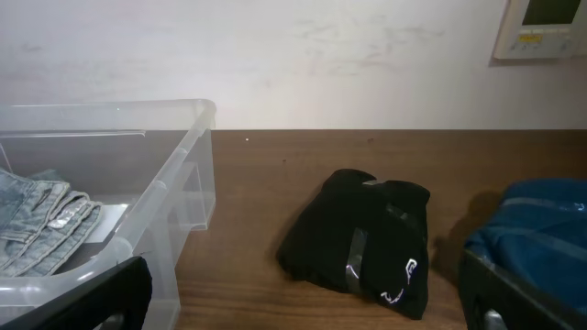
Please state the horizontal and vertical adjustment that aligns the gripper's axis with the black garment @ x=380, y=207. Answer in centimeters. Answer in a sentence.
Move the gripper 9.1 cm to the right and 9.8 cm down.
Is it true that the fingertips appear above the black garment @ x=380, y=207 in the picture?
No.
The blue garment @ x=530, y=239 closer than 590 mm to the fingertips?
Yes
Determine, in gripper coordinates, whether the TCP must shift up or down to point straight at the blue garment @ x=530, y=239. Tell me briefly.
Move down.
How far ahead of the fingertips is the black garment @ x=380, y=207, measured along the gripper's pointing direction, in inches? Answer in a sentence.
To be level with the black garment @ x=380, y=207, the gripper must still advance 7.5 in.
